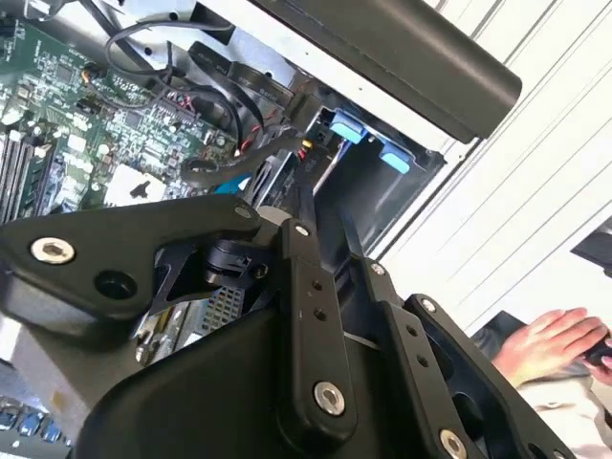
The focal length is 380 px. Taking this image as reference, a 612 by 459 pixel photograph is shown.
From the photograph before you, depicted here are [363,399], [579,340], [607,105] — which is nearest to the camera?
[363,399]

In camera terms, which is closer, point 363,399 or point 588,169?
point 363,399

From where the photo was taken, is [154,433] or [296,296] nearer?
[154,433]

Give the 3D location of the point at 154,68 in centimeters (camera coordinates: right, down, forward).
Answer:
(-12.3, -13.0, 30.7)

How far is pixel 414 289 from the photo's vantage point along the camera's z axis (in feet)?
1.493

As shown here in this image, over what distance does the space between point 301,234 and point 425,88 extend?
98mm

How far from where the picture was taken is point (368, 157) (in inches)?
11.52

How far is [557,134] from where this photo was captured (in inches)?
13.91

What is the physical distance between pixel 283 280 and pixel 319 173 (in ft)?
0.400

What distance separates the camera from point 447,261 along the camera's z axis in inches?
17.10

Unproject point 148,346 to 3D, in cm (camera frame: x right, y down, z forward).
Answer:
(-17.1, 13.0, 41.3)

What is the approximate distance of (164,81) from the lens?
30.3cm

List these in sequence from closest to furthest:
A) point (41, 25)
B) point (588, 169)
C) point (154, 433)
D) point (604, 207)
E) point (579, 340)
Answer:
point (154, 433)
point (41, 25)
point (588, 169)
point (604, 207)
point (579, 340)

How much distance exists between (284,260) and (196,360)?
40mm

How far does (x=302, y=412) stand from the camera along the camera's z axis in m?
0.061

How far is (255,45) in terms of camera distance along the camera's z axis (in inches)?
8.71

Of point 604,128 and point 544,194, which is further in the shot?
point 544,194

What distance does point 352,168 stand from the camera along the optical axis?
312mm

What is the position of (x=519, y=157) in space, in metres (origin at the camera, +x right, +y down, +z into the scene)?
(0.210, -0.069, 0.366)

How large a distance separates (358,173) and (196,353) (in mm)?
245

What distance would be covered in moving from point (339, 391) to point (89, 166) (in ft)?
1.156

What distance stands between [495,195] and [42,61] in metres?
0.428

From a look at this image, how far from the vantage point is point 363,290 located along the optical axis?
0.379 ft
